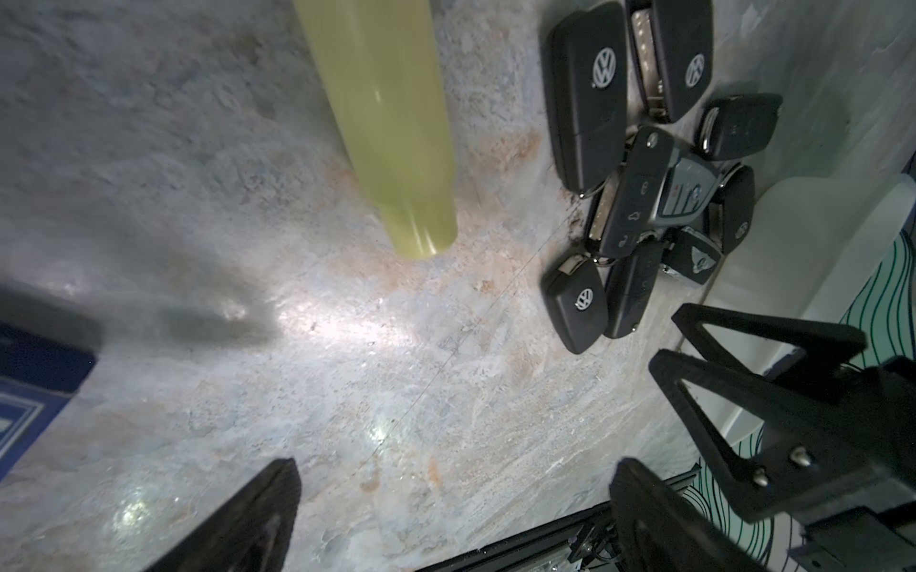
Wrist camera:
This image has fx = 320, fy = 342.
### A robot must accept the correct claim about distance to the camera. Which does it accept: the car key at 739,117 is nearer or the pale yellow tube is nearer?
the pale yellow tube is nearer

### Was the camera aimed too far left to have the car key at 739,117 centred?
yes

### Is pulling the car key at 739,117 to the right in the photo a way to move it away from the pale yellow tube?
yes

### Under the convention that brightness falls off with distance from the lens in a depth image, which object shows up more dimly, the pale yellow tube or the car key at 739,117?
the car key

